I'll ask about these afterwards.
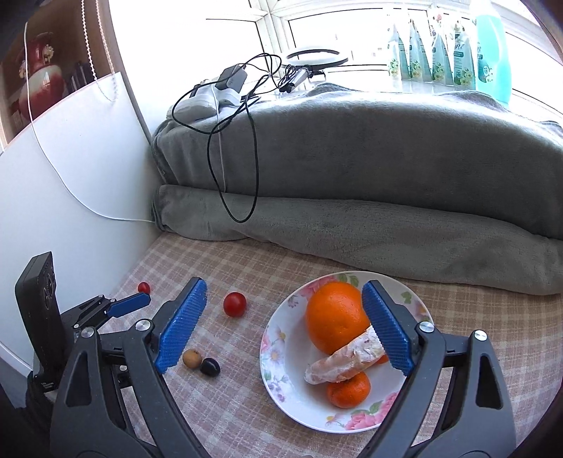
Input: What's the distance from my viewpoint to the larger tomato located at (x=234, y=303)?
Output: 0.258 meters
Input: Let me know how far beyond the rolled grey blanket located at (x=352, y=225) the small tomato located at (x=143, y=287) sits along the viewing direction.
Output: 0.061 meters
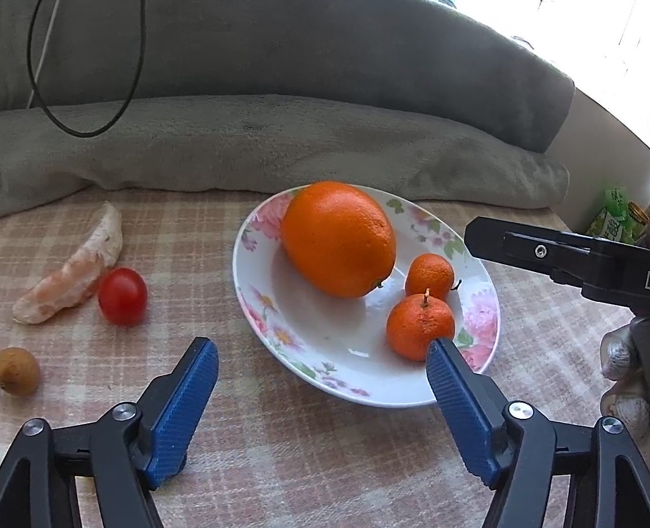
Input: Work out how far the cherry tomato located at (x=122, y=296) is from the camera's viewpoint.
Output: 0.166 meters
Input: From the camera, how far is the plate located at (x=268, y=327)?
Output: 0.171 meters
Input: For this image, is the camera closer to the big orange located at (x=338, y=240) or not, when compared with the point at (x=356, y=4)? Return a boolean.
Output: True
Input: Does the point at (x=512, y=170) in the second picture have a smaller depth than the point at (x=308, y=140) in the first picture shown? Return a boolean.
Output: False
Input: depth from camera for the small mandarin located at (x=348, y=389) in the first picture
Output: 0.140 meters
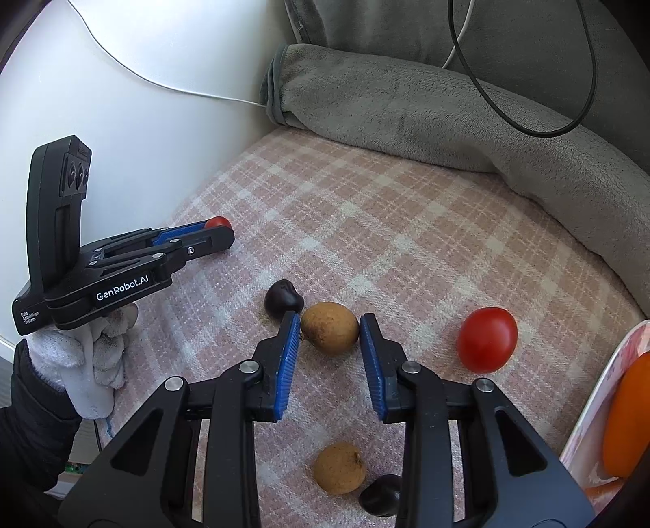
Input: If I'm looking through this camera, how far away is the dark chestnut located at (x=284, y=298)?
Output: 0.141 meters
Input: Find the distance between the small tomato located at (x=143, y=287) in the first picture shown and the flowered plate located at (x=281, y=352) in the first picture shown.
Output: 0.283 meters
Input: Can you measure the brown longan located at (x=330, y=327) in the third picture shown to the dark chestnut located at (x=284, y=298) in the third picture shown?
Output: 0.037 meters
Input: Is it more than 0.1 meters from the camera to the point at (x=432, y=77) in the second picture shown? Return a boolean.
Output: True
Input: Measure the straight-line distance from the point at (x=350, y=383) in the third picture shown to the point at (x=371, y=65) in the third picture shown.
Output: 0.257 meters
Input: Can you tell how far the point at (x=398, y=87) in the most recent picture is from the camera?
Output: 0.176 meters
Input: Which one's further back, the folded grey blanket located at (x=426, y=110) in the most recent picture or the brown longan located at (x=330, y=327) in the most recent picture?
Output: The folded grey blanket
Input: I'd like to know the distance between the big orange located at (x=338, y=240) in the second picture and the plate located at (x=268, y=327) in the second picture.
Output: 0.061 meters
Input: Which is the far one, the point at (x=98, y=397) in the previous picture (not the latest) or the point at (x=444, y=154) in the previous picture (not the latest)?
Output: The point at (x=444, y=154) in the previous picture (not the latest)
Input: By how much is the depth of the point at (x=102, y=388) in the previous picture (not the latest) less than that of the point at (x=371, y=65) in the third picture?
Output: 0.033 meters
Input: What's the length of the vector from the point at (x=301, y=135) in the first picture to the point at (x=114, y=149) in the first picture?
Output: 0.396 meters
